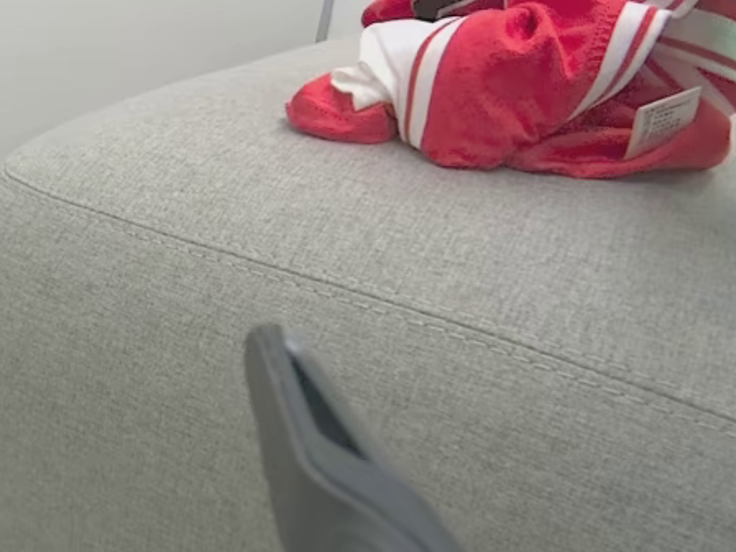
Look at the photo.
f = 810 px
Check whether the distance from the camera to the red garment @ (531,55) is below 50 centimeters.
Yep.
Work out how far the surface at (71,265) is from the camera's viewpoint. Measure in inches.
Around 12.9 inches.
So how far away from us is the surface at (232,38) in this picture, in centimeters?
Around 117.2 centimeters.
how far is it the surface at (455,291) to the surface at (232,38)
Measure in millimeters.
Around 960 millimeters.
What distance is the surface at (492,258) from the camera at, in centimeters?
Around 31.7 centimeters.
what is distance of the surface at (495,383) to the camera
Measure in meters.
Around 0.289 meters.
